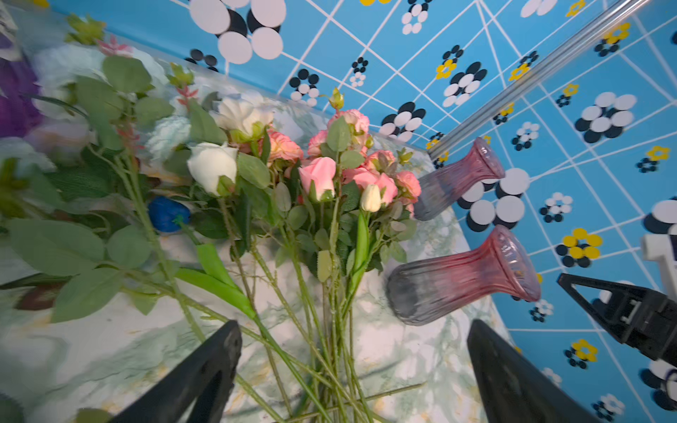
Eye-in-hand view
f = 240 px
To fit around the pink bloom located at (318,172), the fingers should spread 0.049 meters.
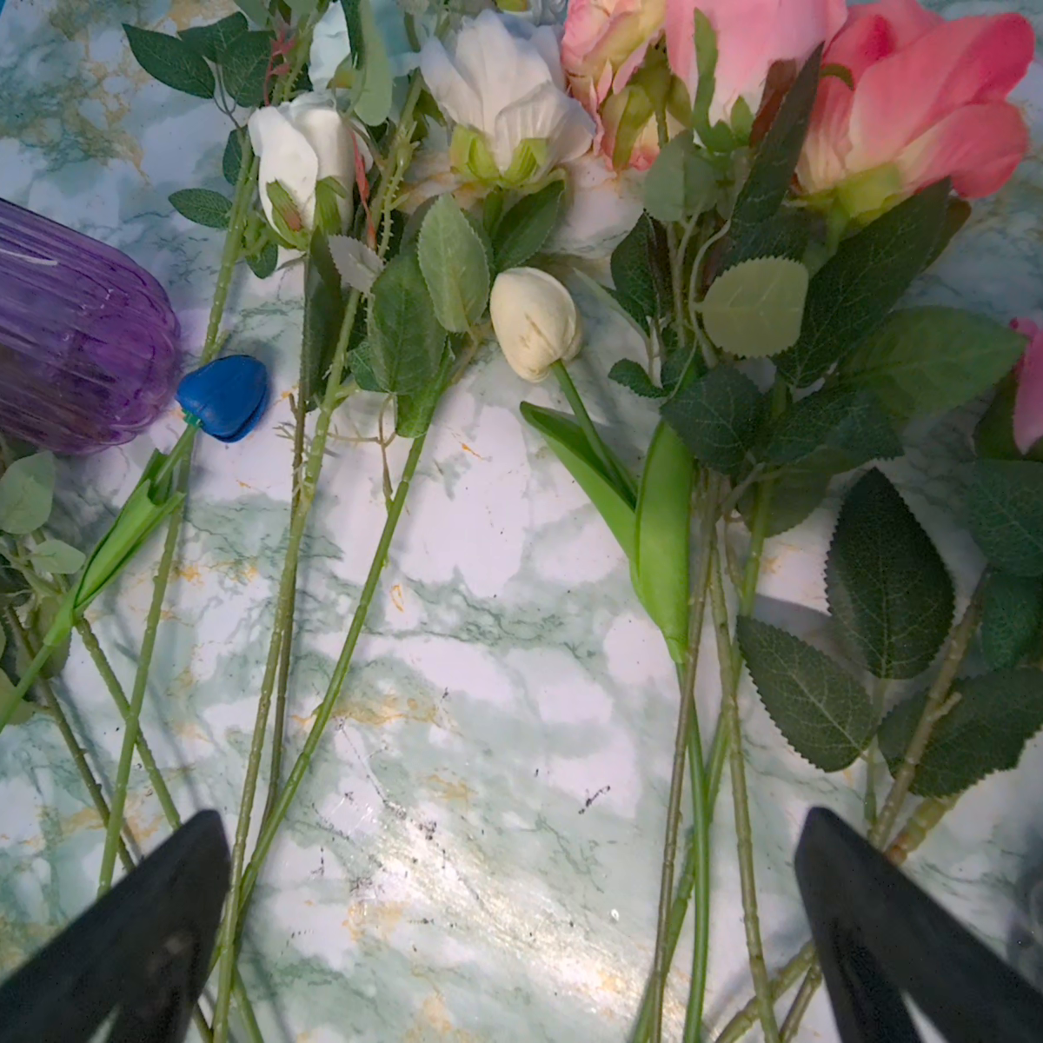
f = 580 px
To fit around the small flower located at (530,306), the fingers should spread 0.034 meters.
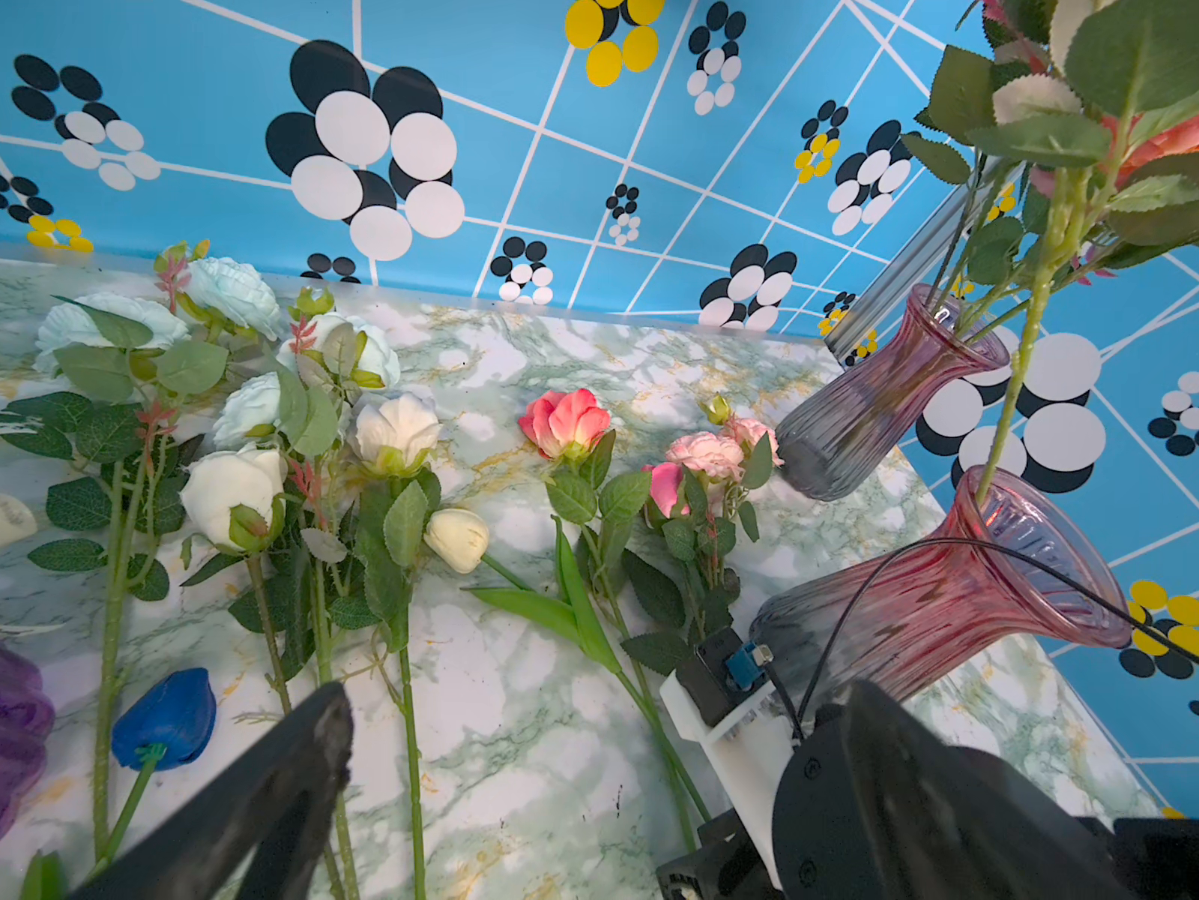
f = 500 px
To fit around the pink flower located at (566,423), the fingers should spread 0.063 meters.
